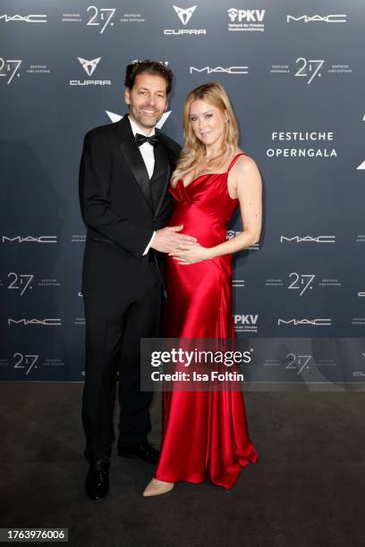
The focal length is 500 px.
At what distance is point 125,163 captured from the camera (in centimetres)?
227

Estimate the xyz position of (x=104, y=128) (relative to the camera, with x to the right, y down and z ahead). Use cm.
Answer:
(-36, -68, 232)

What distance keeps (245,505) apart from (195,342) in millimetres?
766

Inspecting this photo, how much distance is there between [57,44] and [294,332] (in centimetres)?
253

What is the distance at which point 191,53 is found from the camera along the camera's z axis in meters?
3.24

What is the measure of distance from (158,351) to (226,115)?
3.90 ft

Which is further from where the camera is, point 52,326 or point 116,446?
point 52,326

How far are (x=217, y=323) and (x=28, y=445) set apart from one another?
4.28 ft

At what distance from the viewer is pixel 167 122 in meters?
3.34

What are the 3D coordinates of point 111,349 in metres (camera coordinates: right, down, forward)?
(-0.34, 0.37, 2.43)

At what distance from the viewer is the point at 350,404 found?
3.34 metres

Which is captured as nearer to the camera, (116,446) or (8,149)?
(116,446)

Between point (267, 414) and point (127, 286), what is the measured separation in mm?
1434

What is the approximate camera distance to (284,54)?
3.25m

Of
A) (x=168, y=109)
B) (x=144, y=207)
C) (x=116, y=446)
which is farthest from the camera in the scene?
(x=168, y=109)

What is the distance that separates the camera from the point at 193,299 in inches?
92.4

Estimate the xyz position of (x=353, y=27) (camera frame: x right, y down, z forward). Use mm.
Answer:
(1103, -1587, 3223)

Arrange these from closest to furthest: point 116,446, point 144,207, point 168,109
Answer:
point 144,207
point 116,446
point 168,109

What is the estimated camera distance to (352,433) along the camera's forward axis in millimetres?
2951

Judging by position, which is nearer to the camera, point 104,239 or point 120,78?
point 104,239

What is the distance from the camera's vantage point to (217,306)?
7.78 feet

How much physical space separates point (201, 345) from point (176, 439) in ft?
1.50

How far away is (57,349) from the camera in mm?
3654
